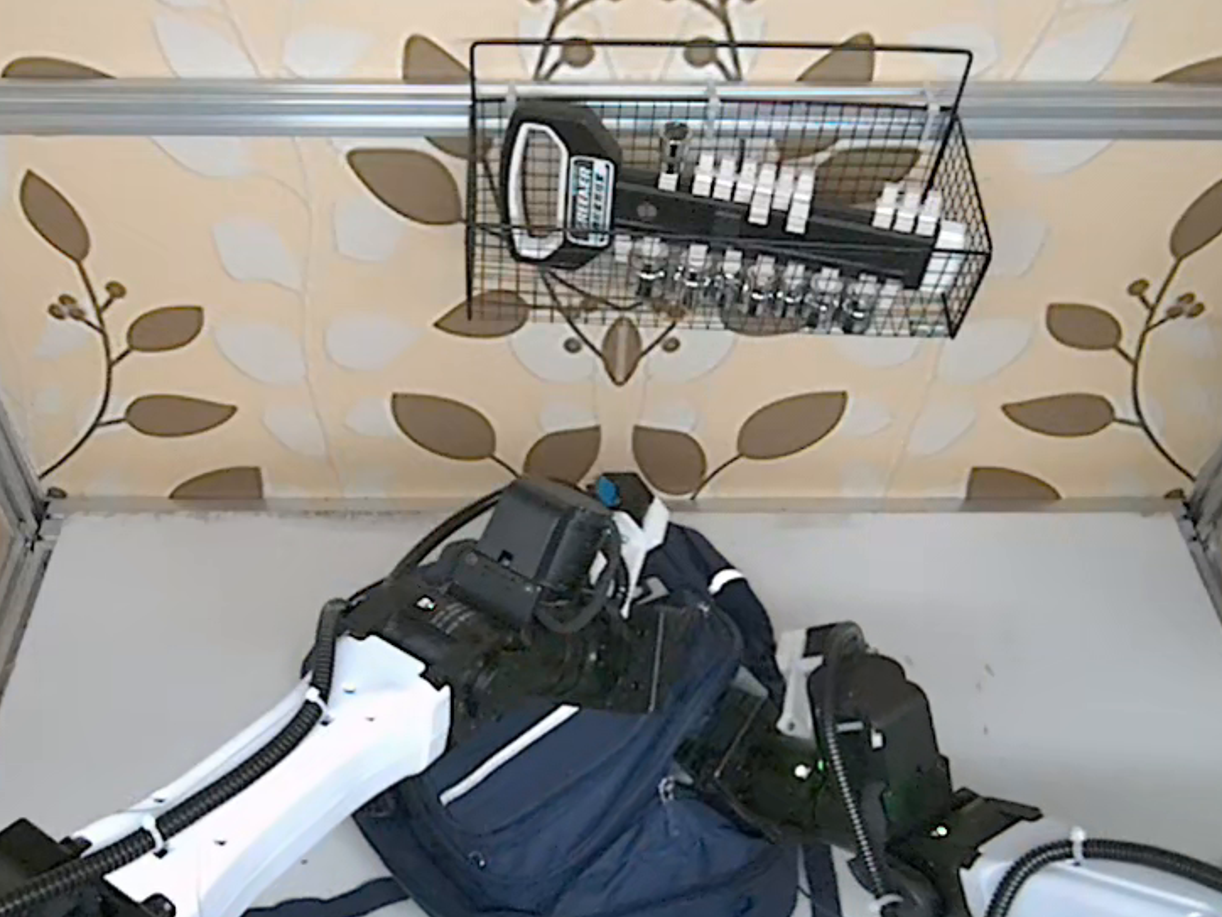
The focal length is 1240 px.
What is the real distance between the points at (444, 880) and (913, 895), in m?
0.372
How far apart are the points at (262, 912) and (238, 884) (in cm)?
45.7
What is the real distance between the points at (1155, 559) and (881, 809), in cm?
66.7
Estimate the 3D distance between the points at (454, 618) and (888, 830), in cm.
28.1
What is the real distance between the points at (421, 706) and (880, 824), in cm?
28.5
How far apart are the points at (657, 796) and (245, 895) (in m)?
0.371
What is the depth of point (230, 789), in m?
0.510
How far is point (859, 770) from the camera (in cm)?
71.2
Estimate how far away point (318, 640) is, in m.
0.579
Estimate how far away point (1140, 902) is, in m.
0.568
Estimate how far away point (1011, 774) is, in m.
1.039
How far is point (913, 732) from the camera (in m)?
0.694
